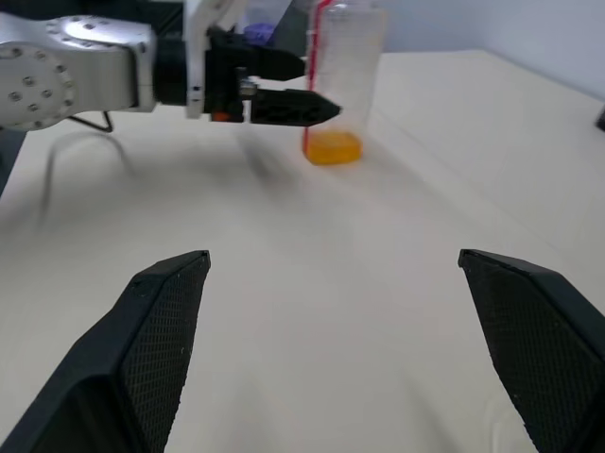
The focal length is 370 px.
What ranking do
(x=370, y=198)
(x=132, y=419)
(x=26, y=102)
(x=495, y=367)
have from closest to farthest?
1. (x=132, y=419)
2. (x=495, y=367)
3. (x=26, y=102)
4. (x=370, y=198)

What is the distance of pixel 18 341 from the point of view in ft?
0.602

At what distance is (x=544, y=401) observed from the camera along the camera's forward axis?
68 millimetres

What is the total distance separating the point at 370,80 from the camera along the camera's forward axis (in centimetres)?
31.1

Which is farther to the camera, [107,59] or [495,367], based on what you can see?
[107,59]

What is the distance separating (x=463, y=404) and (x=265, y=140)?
281 millimetres

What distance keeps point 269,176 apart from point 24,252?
0.596ft

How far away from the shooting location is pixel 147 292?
0.234 ft

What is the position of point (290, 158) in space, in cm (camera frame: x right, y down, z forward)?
(-0.5, -6.4, 34.6)

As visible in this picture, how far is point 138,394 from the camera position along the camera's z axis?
0.061m

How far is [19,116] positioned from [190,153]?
131mm

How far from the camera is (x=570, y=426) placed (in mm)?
62

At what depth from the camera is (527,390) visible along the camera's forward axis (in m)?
0.073

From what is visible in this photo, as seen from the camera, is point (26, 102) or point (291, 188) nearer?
point (26, 102)

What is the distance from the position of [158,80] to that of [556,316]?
0.881 feet

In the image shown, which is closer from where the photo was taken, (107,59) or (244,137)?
(107,59)

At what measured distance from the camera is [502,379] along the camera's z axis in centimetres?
8.2

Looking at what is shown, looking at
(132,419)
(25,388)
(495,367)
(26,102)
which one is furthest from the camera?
(26,102)

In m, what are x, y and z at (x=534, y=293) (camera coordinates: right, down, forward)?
(0.047, 0.013, 0.072)

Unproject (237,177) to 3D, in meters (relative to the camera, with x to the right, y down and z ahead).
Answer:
(-0.049, -0.041, 0.312)

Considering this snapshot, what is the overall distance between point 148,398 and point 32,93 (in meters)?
0.240

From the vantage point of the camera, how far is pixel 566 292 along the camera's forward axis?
0.070 meters

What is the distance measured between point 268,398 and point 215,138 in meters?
0.264
